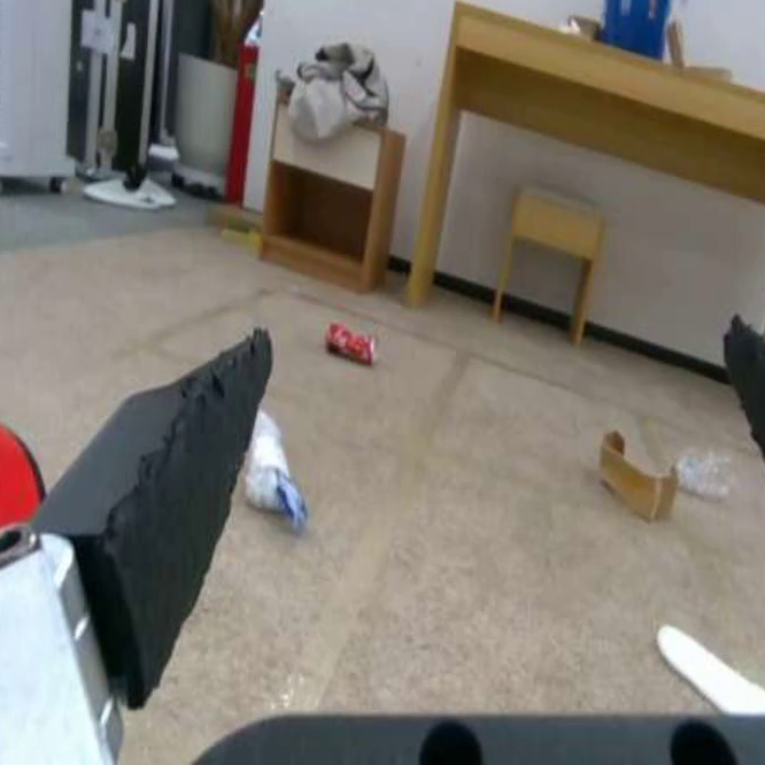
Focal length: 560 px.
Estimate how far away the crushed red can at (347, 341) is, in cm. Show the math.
Real span ≈ 12.7 cm
Edge pixels: (325, 334), (375, 351)
Span in the image = √((375 - 325)² + (351 - 334)²) = 53 px
Depth = focal length × real span / span in the image = 560 × 12.7 / 53 = 134.2 cm
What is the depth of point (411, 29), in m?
2.303
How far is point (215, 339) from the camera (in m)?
1.281
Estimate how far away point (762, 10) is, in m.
2.056
